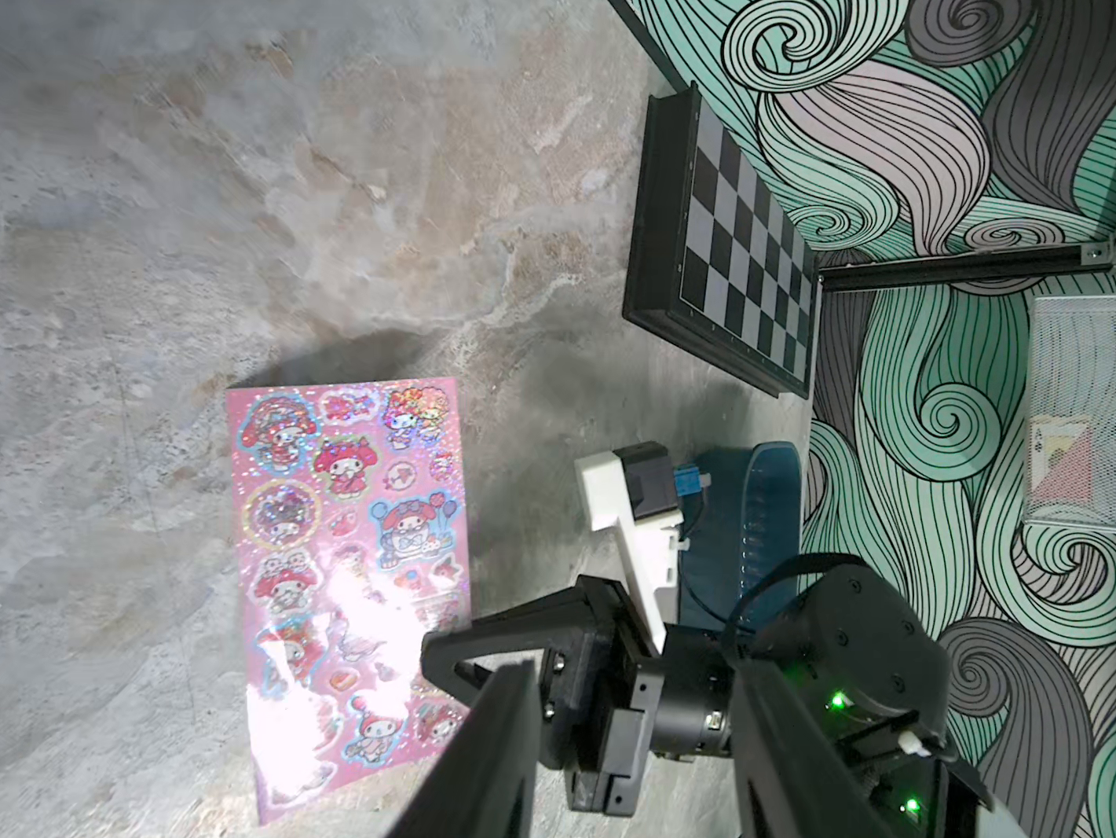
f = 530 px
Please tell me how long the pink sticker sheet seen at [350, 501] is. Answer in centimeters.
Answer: Best guess, 15.8 cm.
